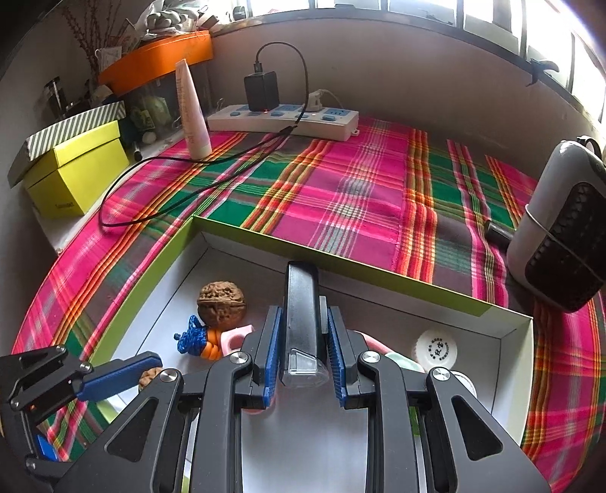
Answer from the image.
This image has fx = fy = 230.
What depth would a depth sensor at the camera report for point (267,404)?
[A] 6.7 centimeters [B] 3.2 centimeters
A
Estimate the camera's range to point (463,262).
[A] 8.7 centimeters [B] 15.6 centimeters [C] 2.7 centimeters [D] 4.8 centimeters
B
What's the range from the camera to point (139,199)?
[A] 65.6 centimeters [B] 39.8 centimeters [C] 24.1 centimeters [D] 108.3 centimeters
C
